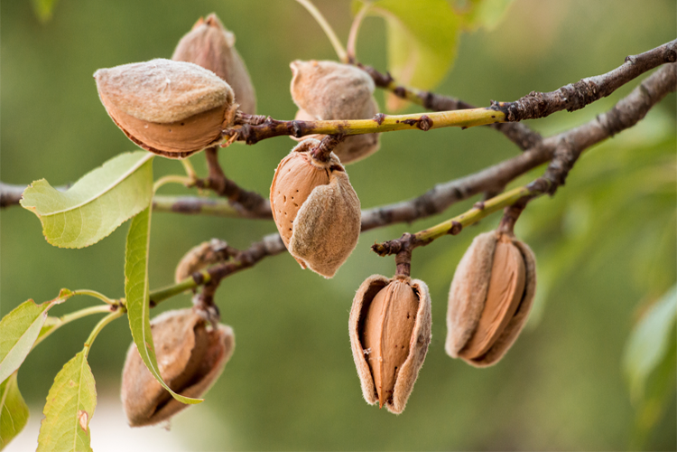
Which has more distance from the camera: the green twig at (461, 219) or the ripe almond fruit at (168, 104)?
the green twig
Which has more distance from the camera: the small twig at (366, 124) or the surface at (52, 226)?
the surface at (52, 226)
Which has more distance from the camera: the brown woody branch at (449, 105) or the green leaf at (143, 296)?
the brown woody branch
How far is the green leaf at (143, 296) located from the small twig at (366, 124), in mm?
92 millimeters
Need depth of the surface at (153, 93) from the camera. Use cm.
20.9 centimeters
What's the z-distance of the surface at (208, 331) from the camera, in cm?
28.2 centimeters
